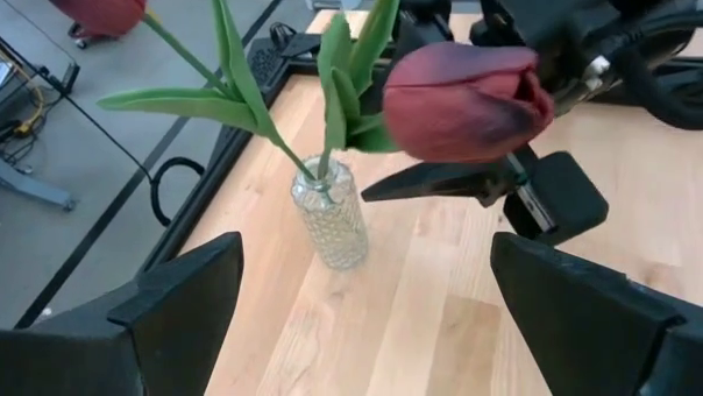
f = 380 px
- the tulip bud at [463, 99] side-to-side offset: 2.2 cm right
